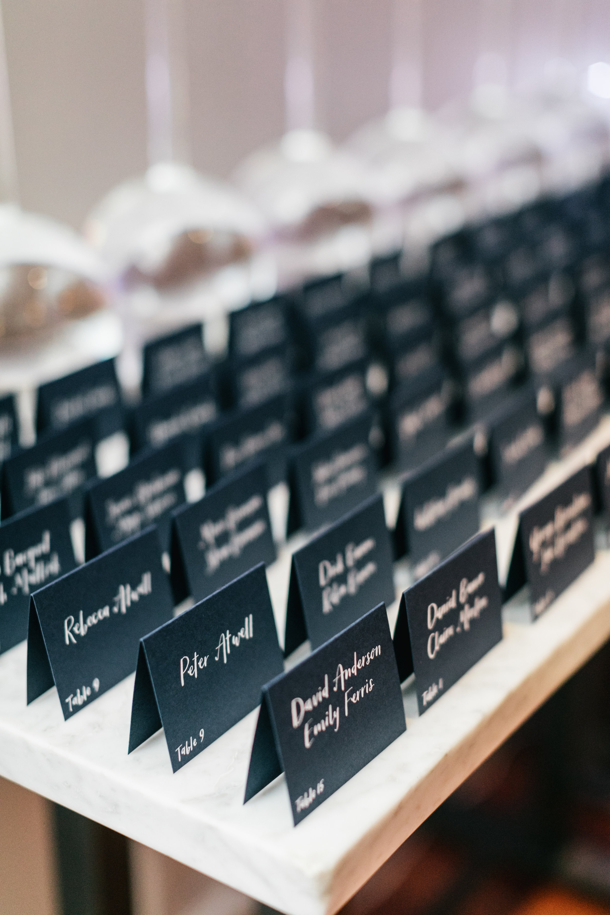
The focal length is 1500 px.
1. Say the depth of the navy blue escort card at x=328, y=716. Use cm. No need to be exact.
62 cm.
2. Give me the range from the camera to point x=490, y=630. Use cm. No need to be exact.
74 cm.
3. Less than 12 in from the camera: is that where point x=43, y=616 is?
No.
